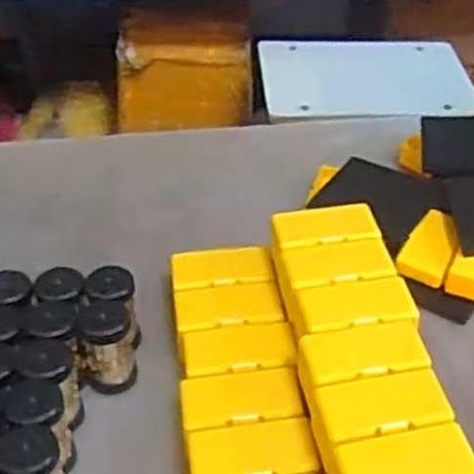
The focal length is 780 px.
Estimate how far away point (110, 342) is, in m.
0.545
